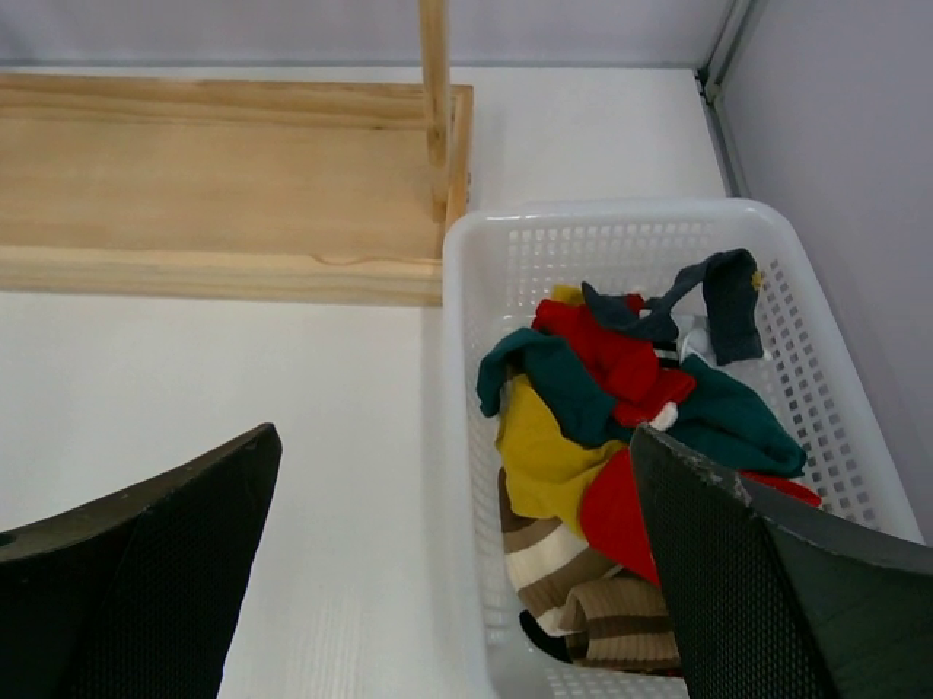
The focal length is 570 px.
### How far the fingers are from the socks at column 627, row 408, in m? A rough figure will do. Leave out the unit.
0.26

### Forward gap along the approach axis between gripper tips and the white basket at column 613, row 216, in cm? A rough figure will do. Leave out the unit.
28

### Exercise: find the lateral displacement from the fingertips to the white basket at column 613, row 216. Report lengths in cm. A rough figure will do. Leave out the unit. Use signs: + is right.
+12

